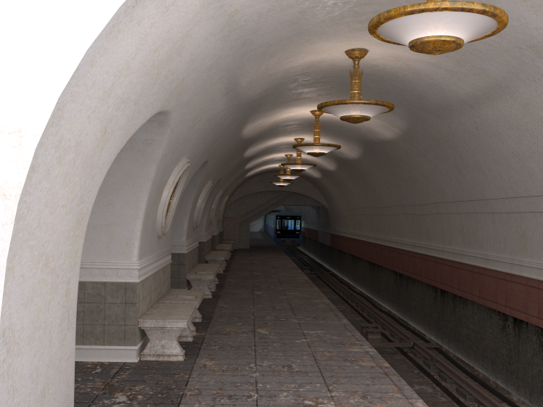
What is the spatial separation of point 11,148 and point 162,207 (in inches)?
141

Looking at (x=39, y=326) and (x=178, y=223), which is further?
(x=178, y=223)

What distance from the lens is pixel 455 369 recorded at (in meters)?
12.2

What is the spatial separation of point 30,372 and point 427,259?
40.7ft

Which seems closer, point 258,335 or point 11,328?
point 11,328

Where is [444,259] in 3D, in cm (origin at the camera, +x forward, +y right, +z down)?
(1393, 374, 121)

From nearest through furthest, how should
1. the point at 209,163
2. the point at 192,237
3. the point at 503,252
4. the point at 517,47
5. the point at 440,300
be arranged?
the point at 517,47
the point at 503,252
the point at 209,163
the point at 440,300
the point at 192,237

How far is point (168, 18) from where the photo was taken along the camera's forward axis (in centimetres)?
437

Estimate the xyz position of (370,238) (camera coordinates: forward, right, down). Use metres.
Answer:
(22.35, 3.43, 1.21)

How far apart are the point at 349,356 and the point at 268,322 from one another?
275 cm

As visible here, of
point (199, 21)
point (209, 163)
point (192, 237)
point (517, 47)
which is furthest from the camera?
point (192, 237)

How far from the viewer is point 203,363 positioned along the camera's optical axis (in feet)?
25.8

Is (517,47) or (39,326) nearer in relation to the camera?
(39,326)

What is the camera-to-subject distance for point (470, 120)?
31.8ft

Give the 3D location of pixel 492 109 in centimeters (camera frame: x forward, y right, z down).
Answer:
(877, 299, -128)

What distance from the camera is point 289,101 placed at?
11701 millimetres

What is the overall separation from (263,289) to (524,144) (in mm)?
8395

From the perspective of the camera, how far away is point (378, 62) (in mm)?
9043

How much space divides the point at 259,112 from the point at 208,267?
5507 millimetres

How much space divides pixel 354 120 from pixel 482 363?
6.00 metres

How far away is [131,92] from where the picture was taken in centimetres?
486

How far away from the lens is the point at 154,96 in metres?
5.55

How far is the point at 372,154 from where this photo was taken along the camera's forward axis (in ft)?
54.3
